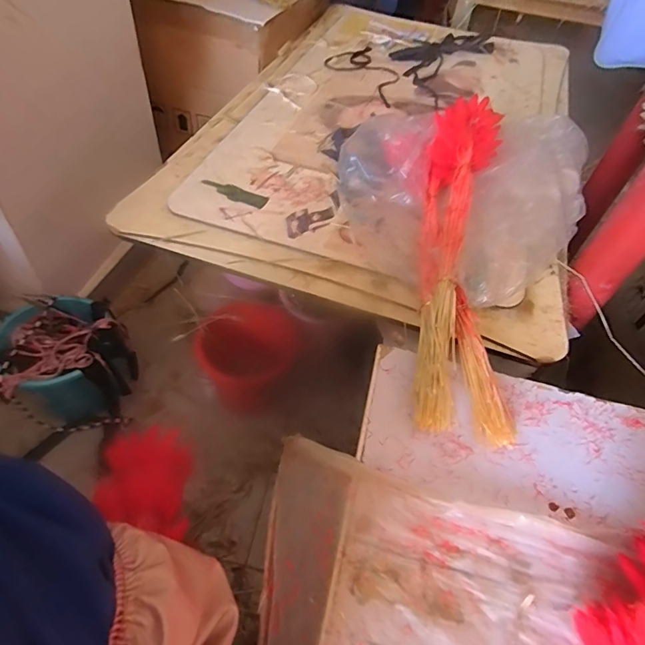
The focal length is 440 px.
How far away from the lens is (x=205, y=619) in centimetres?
28.4

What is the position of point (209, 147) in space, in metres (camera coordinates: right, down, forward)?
(-0.218, -0.338, 0.843)

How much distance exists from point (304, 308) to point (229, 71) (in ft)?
2.09

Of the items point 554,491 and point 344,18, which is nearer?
point 554,491

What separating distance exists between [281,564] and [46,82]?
0.91m

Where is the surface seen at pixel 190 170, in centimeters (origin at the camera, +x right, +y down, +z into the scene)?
(-23.9, -27.6, 79.1)

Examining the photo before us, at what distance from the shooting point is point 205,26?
101.7cm

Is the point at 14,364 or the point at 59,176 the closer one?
the point at 14,364

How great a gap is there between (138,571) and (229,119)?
0.86 meters

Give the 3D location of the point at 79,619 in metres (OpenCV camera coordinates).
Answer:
(-0.115, 0.141, 0.206)

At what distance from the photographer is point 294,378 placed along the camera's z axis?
0.94m

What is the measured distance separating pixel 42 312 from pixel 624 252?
102.6 centimetres

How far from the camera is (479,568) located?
39.3 cm

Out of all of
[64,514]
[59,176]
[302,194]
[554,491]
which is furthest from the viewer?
[59,176]

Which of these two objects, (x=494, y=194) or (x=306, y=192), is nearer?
(x=494, y=194)

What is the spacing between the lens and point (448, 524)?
1.335ft

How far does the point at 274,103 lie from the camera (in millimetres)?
941

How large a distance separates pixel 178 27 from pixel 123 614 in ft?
3.90

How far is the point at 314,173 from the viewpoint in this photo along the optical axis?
2.618 feet

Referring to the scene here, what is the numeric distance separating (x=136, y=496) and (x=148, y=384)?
620mm

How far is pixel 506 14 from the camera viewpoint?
1.43m

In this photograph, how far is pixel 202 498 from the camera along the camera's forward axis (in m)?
0.86

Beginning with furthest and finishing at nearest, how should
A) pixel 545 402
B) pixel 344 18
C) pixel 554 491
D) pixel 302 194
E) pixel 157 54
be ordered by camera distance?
pixel 344 18
pixel 157 54
pixel 302 194
pixel 545 402
pixel 554 491
